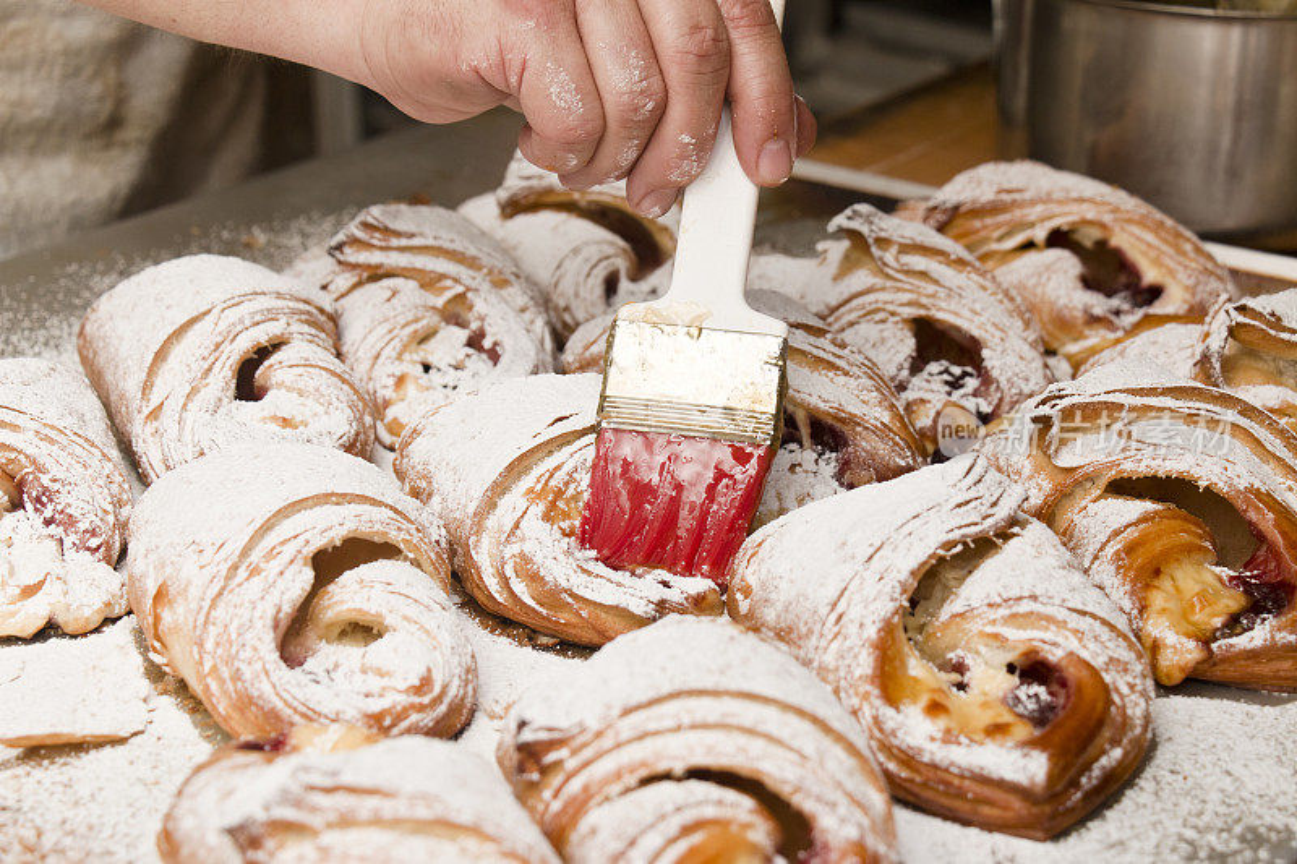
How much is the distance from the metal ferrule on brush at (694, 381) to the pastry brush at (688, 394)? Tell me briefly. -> Straight line: 0.004 m.
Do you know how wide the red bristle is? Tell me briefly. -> Looks like 0.049 m.
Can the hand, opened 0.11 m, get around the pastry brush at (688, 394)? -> yes
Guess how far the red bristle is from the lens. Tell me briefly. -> About 0.554 m.
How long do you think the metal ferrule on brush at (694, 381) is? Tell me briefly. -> close to 0.049 m
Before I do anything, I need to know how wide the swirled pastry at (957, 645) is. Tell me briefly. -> Somewhere near 0.073 m.
